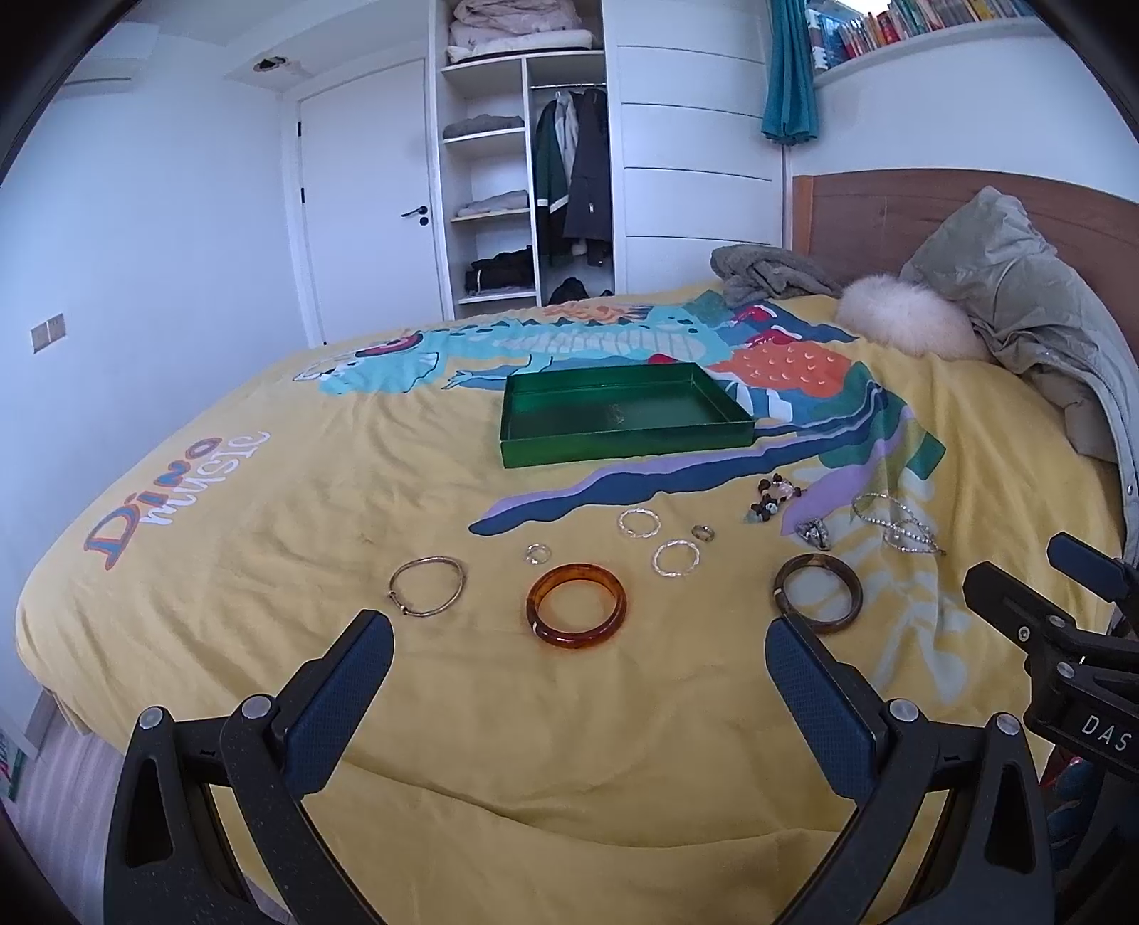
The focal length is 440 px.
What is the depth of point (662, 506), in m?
0.417
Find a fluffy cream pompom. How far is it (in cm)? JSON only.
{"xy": [905, 321], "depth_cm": 50.4}
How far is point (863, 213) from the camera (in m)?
0.891
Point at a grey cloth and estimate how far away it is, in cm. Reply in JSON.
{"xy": [769, 275], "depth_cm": 89.8}
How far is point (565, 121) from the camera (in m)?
1.371
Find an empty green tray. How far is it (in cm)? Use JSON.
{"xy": [627, 443], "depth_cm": 48.4}
